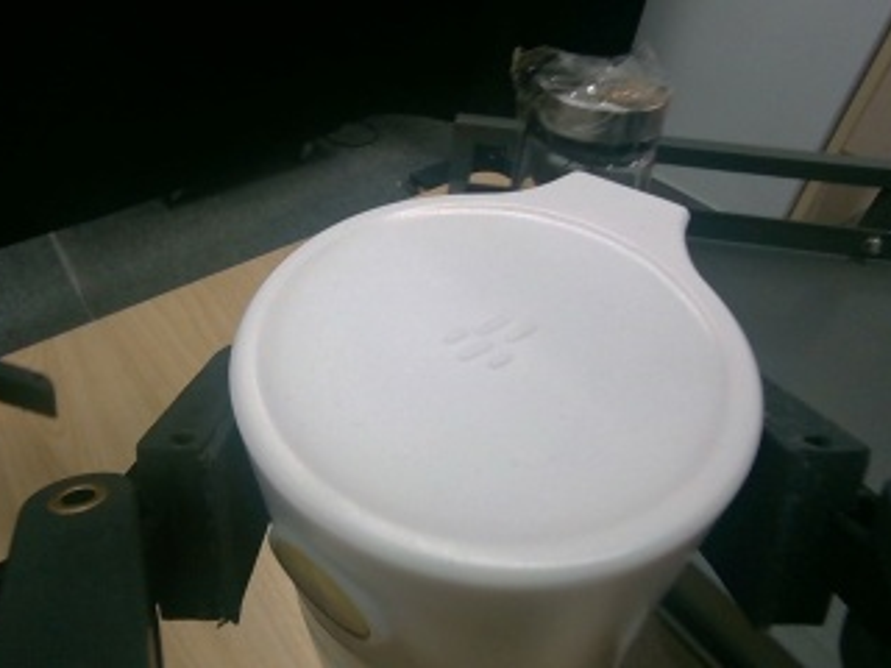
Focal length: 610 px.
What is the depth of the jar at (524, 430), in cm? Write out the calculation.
True span ~ 6.1 cm
Edge pixels: (253, 472), (762, 394)
Span in pixels = sqrt((762 - 253)**2 + (472 - 394)**2) = 515 px
Distance from the camera = focal length * true span / span in pixels = 610 * 6.1 / 515 = 7.2 cm
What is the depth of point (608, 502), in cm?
6.3
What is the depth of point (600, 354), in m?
0.078
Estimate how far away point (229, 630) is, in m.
0.337
